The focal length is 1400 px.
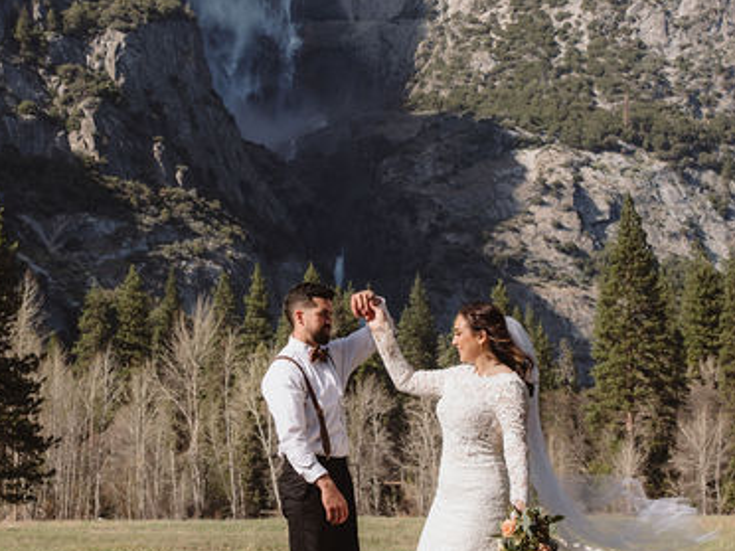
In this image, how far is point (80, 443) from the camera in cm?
7540

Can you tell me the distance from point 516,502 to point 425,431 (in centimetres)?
6825

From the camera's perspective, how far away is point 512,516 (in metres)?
9.99

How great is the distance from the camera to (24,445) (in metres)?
55.3

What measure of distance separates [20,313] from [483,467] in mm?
55362

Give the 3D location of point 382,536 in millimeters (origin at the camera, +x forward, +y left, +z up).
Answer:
(38260, -412, -6970)

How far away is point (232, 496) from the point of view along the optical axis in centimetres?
6913

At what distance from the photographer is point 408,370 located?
10.4m

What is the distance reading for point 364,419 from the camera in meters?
78.0

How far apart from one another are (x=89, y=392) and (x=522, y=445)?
66605mm

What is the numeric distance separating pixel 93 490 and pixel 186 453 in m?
5.49

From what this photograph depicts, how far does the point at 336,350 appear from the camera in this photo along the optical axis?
10.8m

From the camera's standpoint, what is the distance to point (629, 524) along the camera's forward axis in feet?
35.9

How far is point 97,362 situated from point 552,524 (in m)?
71.7

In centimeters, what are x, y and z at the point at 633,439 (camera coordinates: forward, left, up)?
(7862, -1480, -909)

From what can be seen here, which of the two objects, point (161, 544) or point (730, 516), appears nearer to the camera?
point (161, 544)

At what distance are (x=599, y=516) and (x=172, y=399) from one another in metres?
63.7

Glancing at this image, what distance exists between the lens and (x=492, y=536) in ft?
33.2

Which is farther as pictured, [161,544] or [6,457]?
[6,457]

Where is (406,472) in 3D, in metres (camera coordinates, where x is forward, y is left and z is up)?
(80.49, -2.21, -11.14)
